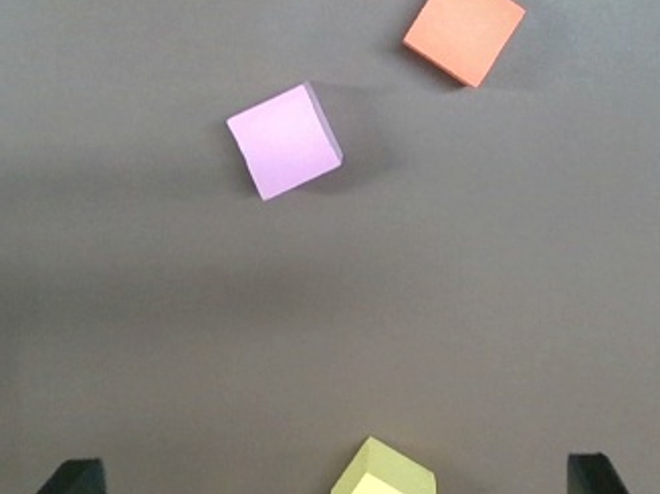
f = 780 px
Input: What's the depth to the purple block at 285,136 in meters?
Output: 0.529 m
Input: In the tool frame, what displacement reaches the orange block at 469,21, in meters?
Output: 0.067 m right, 0.126 m up, 0.372 m forward
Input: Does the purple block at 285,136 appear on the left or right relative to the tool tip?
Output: left
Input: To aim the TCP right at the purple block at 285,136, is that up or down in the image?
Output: up
